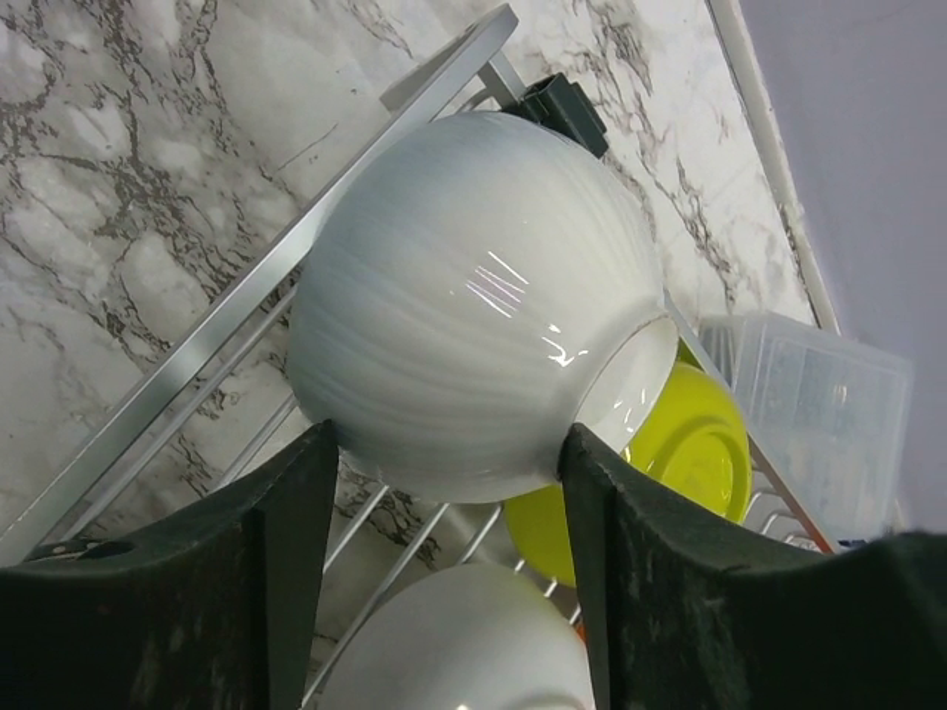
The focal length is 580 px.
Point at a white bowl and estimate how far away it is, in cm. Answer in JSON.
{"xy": [459, 296], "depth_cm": 12.8}
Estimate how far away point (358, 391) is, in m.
0.13
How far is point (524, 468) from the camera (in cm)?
13.8
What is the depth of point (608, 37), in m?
0.30
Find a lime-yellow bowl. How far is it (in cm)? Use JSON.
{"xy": [696, 445], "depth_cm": 21.9}
